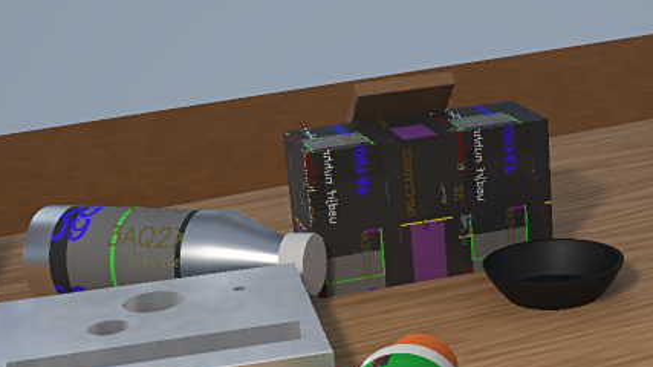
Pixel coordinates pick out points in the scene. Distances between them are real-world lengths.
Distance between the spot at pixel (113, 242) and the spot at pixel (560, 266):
22.2cm
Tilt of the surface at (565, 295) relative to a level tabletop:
57°
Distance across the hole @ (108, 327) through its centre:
1.8cm
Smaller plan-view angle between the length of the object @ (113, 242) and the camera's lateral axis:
22°
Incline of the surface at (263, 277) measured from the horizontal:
0°
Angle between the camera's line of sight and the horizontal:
15°
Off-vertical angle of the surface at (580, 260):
34°
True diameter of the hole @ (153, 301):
2.7cm
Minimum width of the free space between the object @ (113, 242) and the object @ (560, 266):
7.7cm
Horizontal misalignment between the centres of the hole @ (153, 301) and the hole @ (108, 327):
3.2cm
